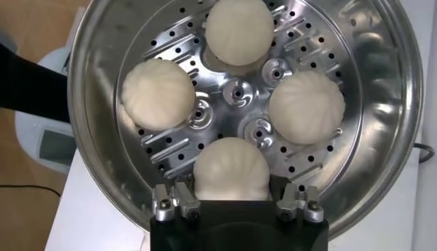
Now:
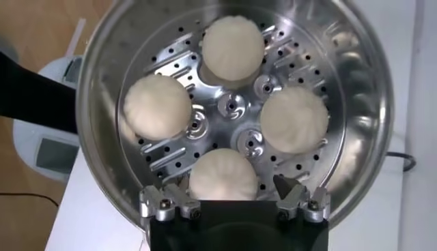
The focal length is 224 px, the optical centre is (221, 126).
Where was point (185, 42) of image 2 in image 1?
[187, 24]
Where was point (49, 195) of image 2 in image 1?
[53, 187]
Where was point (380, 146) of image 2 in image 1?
[407, 136]
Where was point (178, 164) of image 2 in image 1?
[181, 156]
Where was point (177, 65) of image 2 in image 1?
[178, 50]
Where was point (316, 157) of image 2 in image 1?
[330, 148]
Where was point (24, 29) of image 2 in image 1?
[22, 19]
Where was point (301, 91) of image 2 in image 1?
[315, 76]
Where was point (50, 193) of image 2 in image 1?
[54, 185]
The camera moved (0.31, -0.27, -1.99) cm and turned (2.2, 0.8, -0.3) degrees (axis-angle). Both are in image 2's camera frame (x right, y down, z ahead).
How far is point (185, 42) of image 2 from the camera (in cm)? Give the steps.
Match in image 1: (187, 24)
Lens distortion: small
Corrected for the turn = (187, 24) rotated by (-2.2, -0.8, 0.3) degrees = (185, 34)
Parallax in y = 34 - 42 = -8 px, too small to triangulate
Depth ≈ 29.8 cm
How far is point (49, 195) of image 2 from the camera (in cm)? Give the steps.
Match in image 1: (53, 187)
Lens distortion: small
Corrected for the turn = (53, 187) rotated by (-2.2, -0.8, 0.3) degrees = (46, 196)
Parallax in x = 46 - 49 = -3 px, too small to triangulate
Depth ≈ 113.3 cm
